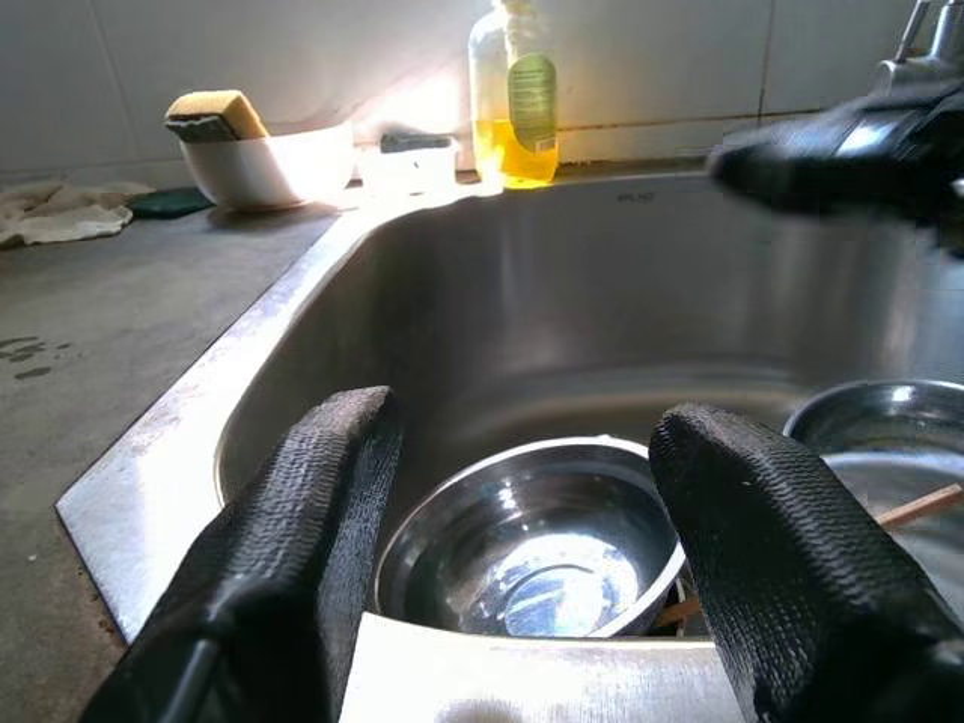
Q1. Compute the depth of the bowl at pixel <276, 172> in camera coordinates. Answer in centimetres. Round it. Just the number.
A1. 46

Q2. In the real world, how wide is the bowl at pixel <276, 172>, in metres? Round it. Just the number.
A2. 0.05

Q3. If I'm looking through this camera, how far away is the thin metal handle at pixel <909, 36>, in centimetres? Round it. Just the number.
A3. 41

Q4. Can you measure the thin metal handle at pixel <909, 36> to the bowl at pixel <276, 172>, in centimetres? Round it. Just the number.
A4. 45

